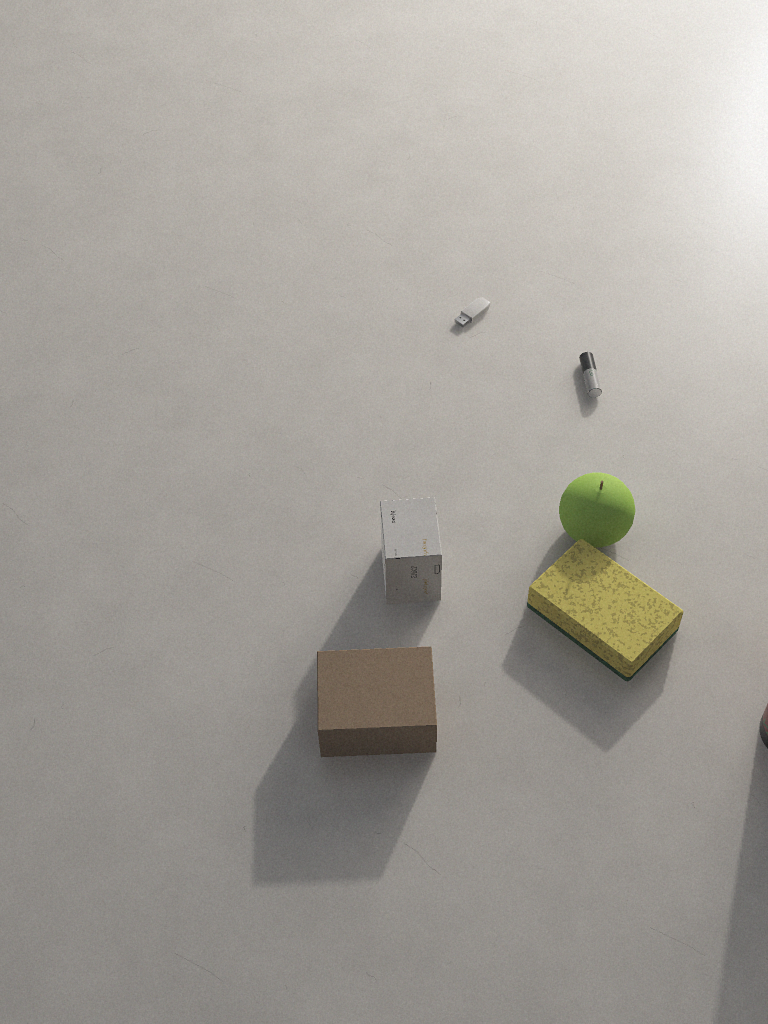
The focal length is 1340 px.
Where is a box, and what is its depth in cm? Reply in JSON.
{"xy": [376, 701], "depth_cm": 108.0}
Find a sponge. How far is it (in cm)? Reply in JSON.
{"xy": [604, 609], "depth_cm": 114.8}
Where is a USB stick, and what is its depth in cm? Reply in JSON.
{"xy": [472, 311], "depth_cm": 139.7}
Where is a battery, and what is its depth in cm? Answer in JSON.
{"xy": [590, 374], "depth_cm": 133.3}
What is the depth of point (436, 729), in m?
1.071
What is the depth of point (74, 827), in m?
1.071
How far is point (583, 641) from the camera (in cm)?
115.1
